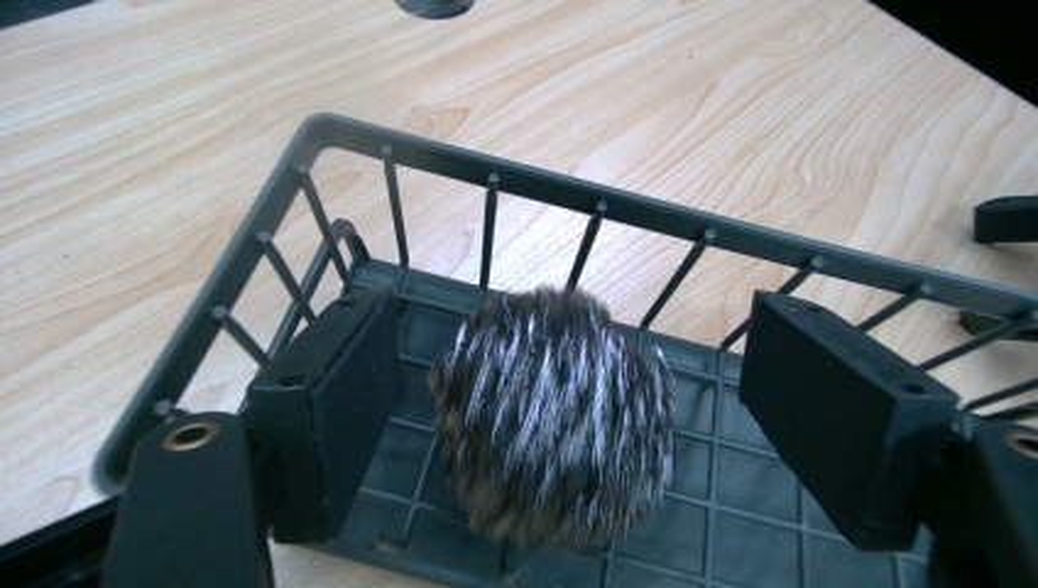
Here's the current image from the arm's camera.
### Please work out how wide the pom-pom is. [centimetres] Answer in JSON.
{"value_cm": 5.3}

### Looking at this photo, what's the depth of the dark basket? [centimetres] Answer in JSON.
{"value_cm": 12.9}

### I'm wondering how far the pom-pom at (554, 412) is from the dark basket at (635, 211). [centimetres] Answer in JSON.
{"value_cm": 5.3}

